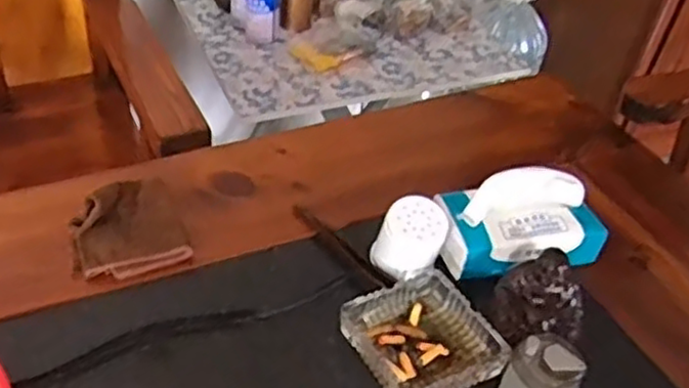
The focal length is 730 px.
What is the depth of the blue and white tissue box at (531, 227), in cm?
77.0
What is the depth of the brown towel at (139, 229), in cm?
79.9
